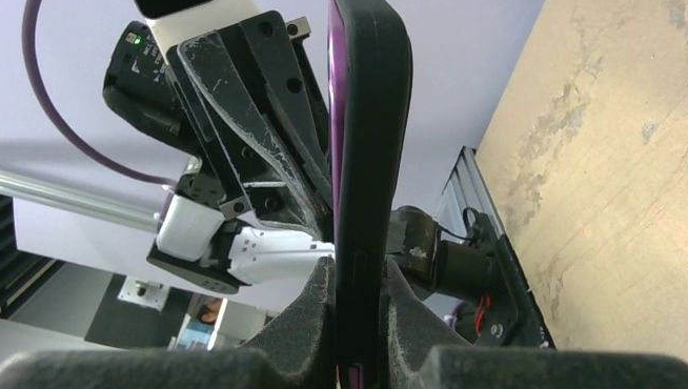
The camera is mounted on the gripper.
(1) Along the viewing direction, how far away is point (459, 266) in metres? Return JSON.
Solution: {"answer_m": 0.494}
(2) Seen from the camera, which is farther off, point (553, 321) or point (419, 22)? Return JSON.
Solution: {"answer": "point (419, 22)"}
(3) Depth estimate for point (510, 55), please. Report lengths in metres. Return JSON.
Solution: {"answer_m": 0.663}
(4) I'd like the distance from the camera to point (508, 127). Report lengths in metres. Return JSON.
Solution: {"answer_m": 0.604}
(5) Guess how far point (258, 185) is from the lens. Report lengths in metres. Return JSON.
Solution: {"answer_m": 0.249}
